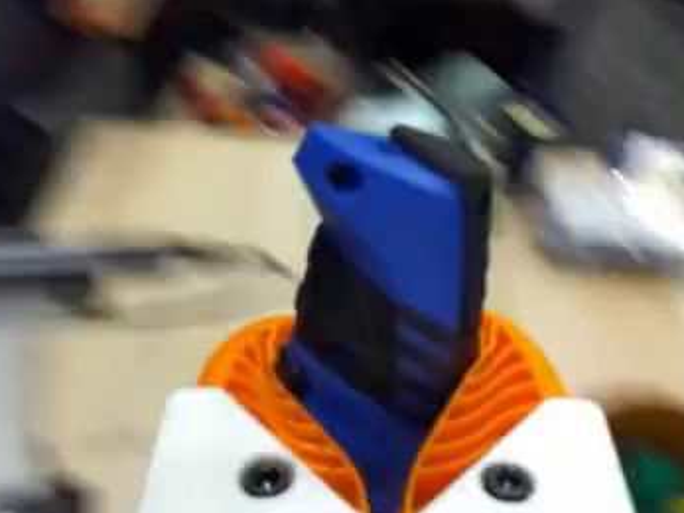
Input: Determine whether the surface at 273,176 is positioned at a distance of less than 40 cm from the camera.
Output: No
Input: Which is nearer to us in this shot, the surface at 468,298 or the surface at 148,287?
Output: surface at 468,298
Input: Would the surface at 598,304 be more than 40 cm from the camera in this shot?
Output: Yes
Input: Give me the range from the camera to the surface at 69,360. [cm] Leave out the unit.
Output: 62.5
